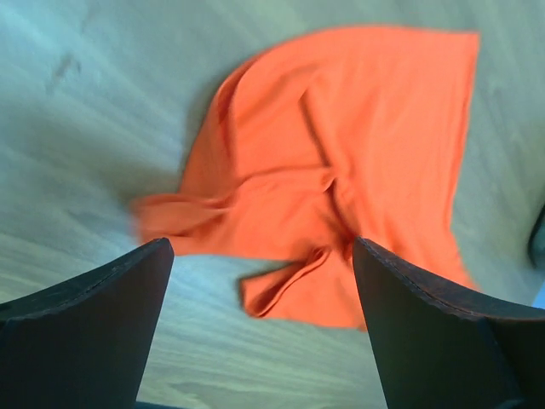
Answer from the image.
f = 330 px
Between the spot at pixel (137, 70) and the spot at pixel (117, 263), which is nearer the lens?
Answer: the spot at pixel (117, 263)
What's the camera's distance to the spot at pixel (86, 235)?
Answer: 19.6cm
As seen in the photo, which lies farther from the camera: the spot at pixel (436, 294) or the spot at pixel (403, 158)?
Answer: the spot at pixel (403, 158)
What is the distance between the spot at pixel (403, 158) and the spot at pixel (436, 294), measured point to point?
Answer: 27.4cm
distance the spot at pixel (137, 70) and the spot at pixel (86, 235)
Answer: 10.1cm
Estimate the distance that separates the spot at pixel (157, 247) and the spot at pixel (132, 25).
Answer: 12.8cm
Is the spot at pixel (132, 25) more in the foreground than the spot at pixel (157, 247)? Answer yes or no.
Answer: no
